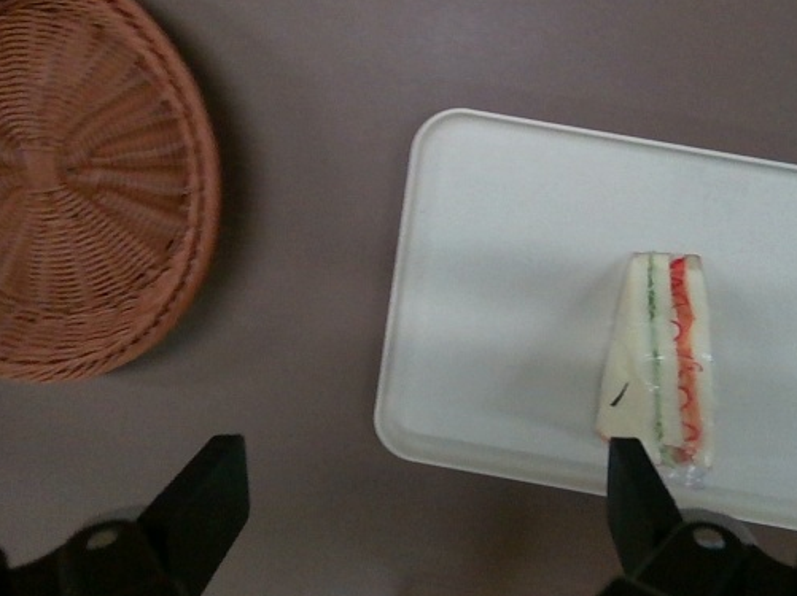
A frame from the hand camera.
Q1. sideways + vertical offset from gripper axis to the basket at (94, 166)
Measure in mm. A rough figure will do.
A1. left 260 / up 63

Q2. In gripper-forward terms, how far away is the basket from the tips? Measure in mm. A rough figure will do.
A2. 289

